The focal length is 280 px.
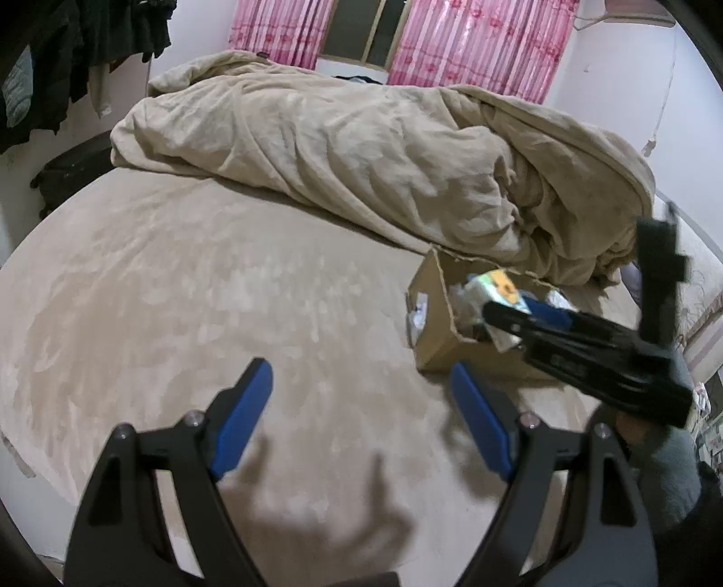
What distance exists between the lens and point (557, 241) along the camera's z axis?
41.3cm

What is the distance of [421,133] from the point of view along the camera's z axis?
36.7cm

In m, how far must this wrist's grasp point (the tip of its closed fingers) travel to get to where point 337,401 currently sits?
0.100

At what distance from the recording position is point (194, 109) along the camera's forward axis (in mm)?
353

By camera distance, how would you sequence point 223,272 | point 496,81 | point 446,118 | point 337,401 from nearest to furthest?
point 337,401
point 223,272
point 446,118
point 496,81

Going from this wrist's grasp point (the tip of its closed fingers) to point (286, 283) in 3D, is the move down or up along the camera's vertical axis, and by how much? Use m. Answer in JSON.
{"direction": "up", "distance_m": 0.045}

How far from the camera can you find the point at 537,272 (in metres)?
0.451

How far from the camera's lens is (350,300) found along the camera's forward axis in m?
0.303

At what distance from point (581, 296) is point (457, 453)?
1.916 ft

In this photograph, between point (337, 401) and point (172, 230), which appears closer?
point (337, 401)

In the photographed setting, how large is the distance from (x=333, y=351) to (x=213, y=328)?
0.372ft

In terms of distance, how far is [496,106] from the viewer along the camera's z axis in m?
0.383

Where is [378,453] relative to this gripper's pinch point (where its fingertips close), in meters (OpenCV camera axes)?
(0.015, 0.091, 0.061)

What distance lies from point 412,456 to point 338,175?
1.201 feet

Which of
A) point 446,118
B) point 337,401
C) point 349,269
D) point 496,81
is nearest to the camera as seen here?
point 337,401

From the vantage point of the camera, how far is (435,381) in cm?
25.3

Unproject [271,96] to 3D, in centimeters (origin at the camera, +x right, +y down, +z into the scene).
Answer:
(-15.4, -34.0, 37.4)

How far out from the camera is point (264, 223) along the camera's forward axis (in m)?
0.365

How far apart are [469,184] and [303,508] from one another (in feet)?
1.366

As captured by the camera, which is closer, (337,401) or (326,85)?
(337,401)

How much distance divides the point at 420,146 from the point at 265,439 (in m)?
0.405

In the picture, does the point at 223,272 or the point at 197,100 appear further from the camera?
the point at 197,100

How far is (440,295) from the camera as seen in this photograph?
25.1 centimetres

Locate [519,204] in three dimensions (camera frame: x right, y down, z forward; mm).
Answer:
(286, -159, 422)

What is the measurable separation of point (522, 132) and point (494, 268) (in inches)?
10.32

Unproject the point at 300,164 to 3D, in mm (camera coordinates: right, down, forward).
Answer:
(-89, -192, 378)

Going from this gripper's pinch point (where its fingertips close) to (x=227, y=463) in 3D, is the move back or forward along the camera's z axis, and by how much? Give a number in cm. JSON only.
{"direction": "back", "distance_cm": 6.4}
